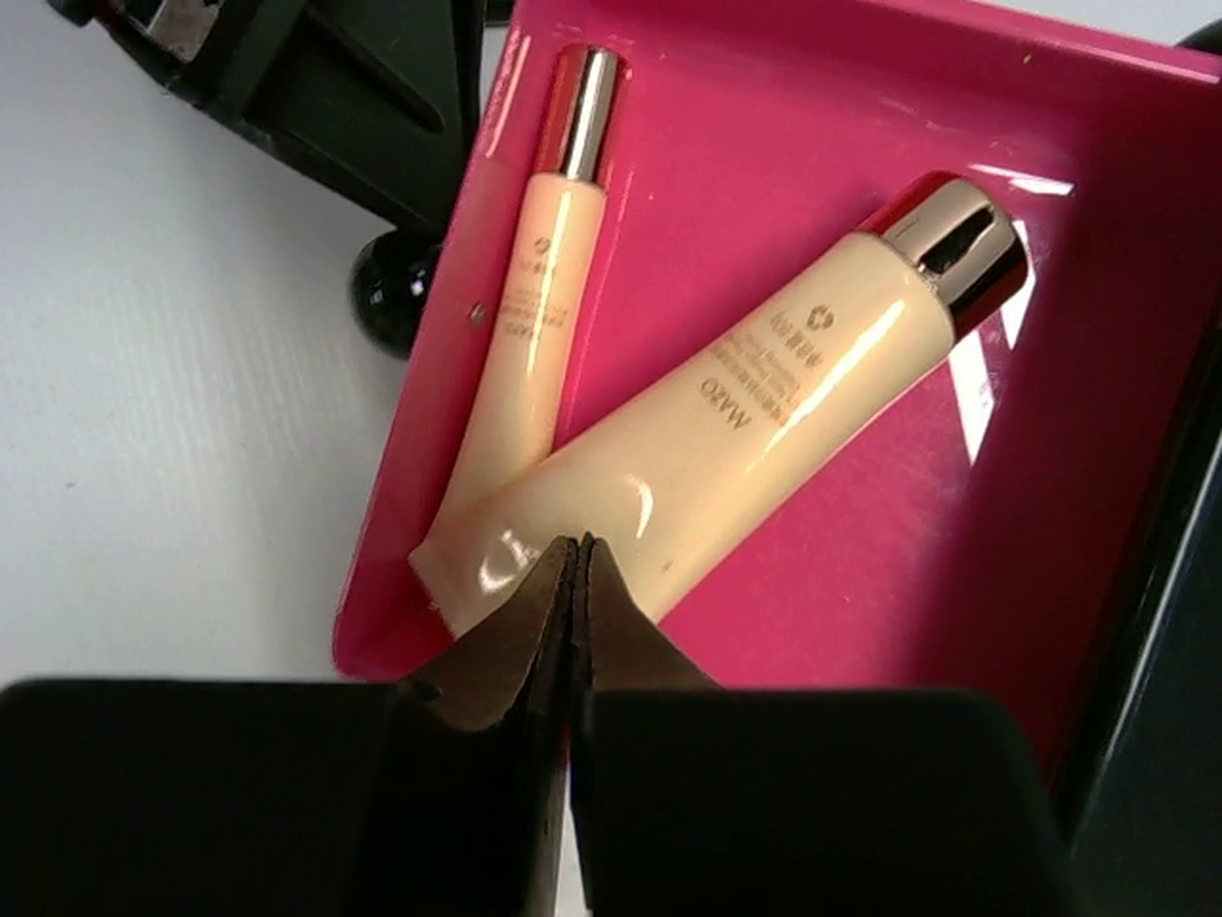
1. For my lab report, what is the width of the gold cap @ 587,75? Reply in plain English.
The width across the gold cap @ 587,75 works out to 1.4 centimeters.
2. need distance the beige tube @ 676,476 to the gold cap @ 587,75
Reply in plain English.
Taking depth into account, the beige tube @ 676,476 and the gold cap @ 587,75 are 9.1 centimeters apart.
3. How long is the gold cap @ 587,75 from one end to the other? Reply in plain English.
Measured along its longest side, the gold cap @ 587,75 is about 2.8 centimeters.
